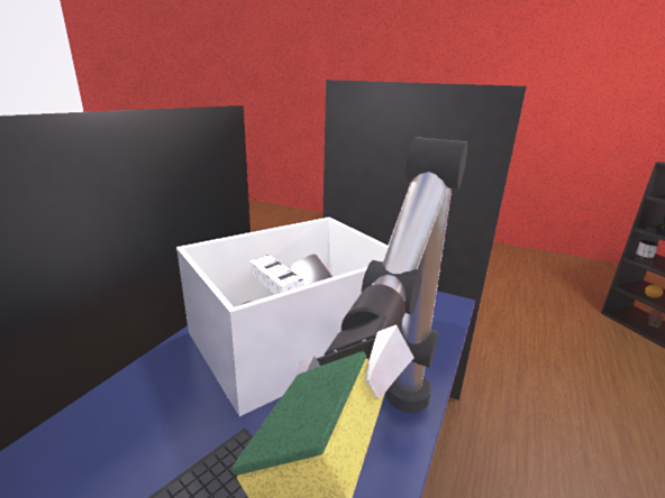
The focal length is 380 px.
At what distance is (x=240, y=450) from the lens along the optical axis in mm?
601

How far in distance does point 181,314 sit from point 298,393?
3.142 feet

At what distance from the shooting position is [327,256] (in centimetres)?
106.6

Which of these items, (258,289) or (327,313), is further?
(258,289)

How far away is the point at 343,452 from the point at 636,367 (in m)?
2.109

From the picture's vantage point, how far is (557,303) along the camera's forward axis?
2.266 meters

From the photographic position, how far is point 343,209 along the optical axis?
4.810 ft

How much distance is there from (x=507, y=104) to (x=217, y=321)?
1.001m

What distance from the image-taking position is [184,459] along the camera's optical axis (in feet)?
1.976

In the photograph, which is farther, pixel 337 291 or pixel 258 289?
pixel 258 289

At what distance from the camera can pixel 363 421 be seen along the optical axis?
0.269 meters

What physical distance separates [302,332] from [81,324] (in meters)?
0.549

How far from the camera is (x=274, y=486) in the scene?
0.776ft

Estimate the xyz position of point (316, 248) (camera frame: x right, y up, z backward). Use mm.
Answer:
(-44, 1, -1033)

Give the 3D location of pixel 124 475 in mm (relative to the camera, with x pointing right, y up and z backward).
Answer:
(-314, -342, -576)

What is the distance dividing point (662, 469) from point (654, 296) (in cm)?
102.3

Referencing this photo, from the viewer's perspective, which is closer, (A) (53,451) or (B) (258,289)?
(A) (53,451)

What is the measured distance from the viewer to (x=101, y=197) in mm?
857

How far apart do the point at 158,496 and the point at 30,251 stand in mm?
535

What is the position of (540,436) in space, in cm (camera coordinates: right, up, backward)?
(76.0, -68.7, -138.3)

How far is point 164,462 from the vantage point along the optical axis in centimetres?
59.6
